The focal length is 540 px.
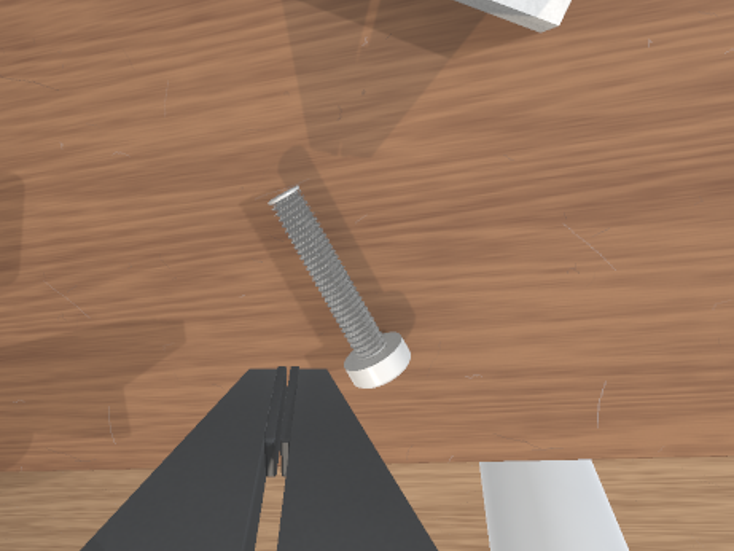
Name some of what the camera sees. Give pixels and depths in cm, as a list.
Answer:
- bolt [343, 298]: 15.1 cm

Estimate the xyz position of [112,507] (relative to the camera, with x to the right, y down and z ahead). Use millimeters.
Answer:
(-531, 481, 1115)

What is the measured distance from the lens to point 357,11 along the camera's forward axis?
0.137m

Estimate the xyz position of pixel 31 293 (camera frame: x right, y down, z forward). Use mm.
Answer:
(-115, 6, 178)

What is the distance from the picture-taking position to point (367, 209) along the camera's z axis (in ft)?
0.509

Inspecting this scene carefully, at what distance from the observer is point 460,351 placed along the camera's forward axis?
0.167 metres

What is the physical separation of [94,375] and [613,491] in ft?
3.217

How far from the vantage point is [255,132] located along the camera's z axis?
15.1 centimetres

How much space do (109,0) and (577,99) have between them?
5.06 inches

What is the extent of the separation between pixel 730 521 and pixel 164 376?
107.9 cm

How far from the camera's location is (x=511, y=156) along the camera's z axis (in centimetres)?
14.6

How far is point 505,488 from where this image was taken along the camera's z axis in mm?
415

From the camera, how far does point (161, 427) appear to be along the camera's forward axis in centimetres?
19.1

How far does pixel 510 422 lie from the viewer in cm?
17.4
